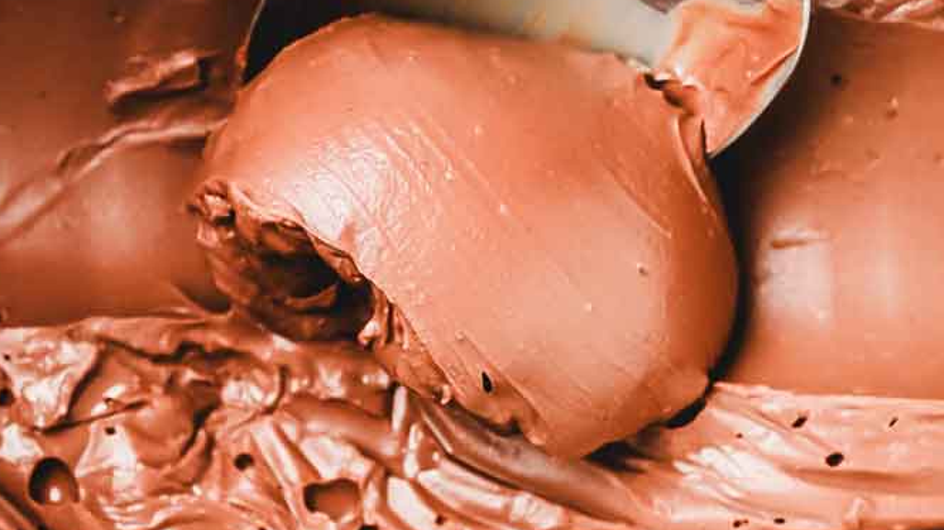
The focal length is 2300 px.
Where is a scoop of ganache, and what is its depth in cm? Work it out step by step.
Position in the image: (481, 225)
Edges: (225, 127), (731, 321)
Apparent size = sqrt((731 - 225)**2 + (321 - 127)**2) = 542 px
Physical size ~ 5.7 cm
Distance from the camera = focal length * physical size / apparent size = 2300 * 5.7 / 542 = 24.2 cm
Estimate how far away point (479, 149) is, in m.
0.24
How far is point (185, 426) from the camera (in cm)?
25.3
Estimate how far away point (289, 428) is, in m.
0.26
